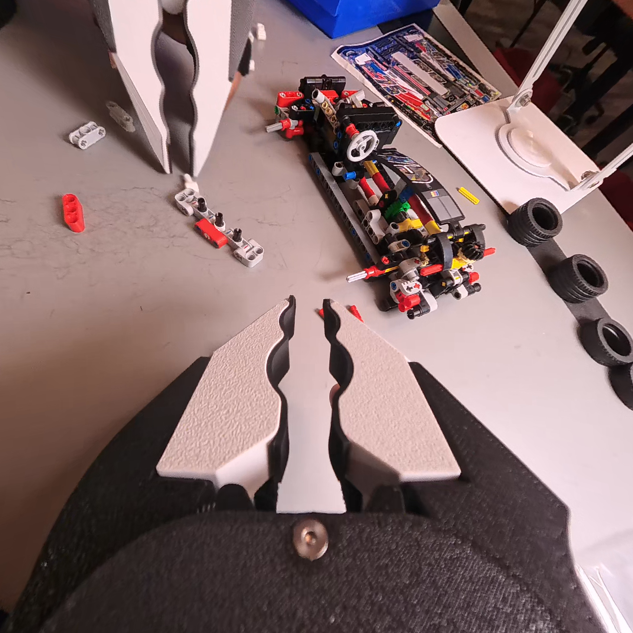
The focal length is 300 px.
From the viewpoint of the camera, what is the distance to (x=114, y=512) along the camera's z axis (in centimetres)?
5.4

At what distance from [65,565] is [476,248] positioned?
219 mm

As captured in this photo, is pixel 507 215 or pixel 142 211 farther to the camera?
pixel 507 215

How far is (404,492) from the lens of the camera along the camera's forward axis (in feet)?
0.200

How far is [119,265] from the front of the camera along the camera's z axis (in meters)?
0.186

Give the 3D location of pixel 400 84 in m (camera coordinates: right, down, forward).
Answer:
(0.099, -0.274, 0.369)

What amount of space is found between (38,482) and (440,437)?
176 millimetres

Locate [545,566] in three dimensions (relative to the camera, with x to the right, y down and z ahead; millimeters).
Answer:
(38, 42, 49)

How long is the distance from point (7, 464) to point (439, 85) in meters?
0.532

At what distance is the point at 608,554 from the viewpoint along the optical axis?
0.627ft

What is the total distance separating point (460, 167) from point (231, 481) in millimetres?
377

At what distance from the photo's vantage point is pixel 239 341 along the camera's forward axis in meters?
0.102

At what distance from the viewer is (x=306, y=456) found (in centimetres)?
17.0

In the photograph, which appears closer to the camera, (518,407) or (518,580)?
(518,580)

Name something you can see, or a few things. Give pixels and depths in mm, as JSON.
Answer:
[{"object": "white stand", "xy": [515, 146], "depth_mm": 360}, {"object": "beam", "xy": [219, 227], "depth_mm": 210}, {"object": "car chassis", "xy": [380, 201], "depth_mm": 238}, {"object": "sticker sheet", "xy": [418, 77], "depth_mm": 387}, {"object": "tabletop", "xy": [71, 320], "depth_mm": 165}, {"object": "pin", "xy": [190, 182], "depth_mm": 222}]

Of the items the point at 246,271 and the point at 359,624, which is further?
the point at 246,271

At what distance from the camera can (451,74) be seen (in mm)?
415

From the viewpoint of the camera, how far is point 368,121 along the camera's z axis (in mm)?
232
